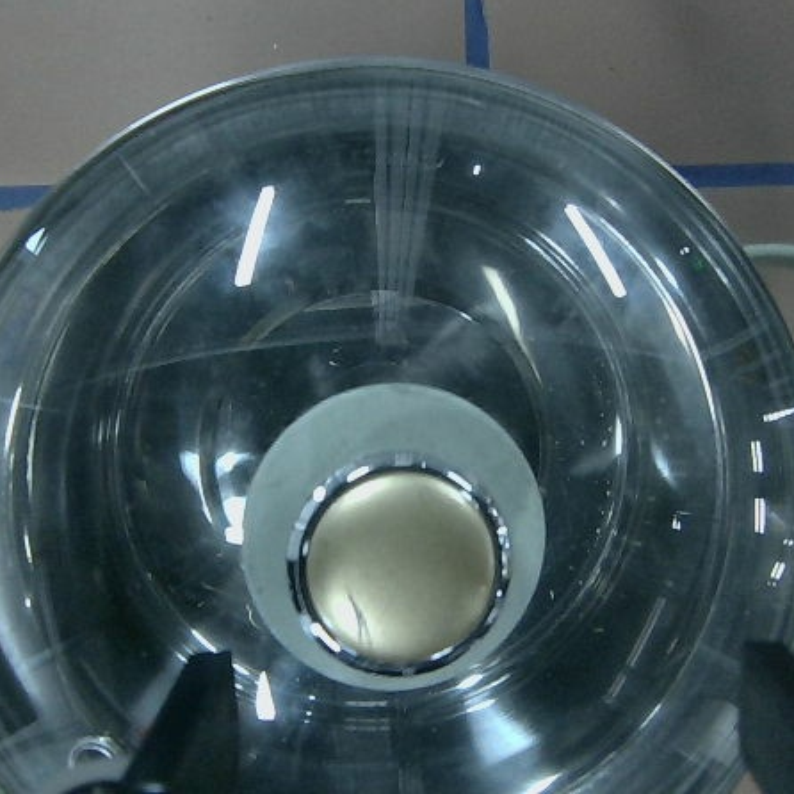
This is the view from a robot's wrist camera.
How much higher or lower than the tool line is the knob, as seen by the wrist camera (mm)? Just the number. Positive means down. -20
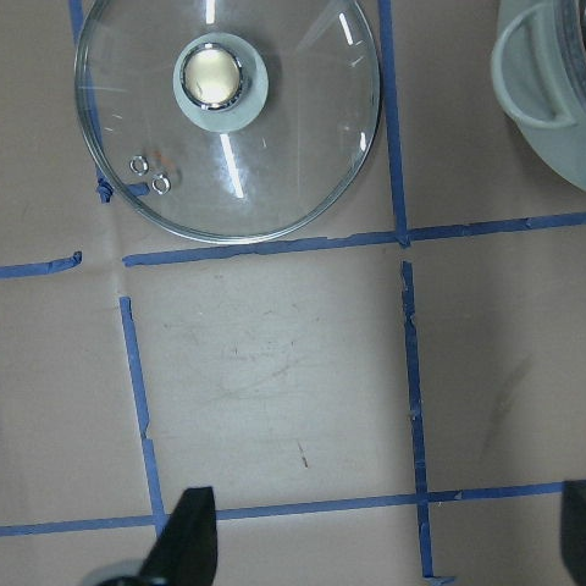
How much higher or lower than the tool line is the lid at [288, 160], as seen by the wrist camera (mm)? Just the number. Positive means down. -135
